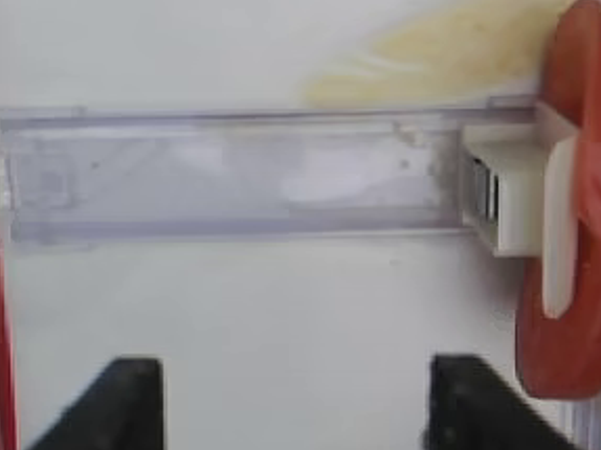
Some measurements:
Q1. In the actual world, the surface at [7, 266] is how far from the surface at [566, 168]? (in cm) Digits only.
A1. 15.0

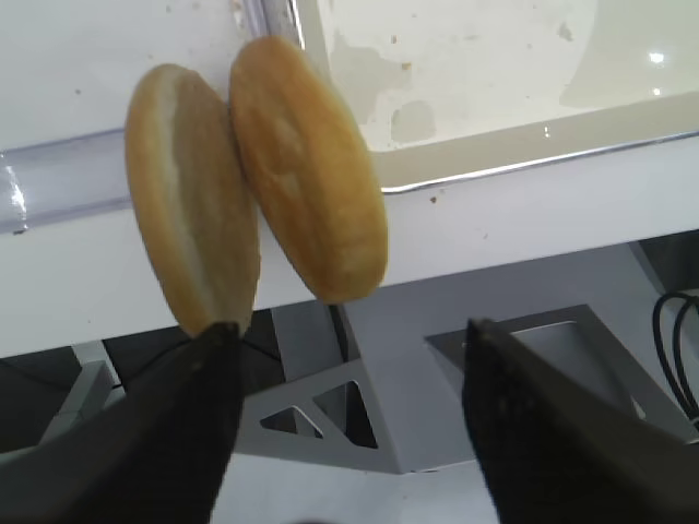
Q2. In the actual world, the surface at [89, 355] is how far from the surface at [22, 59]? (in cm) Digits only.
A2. 111.8

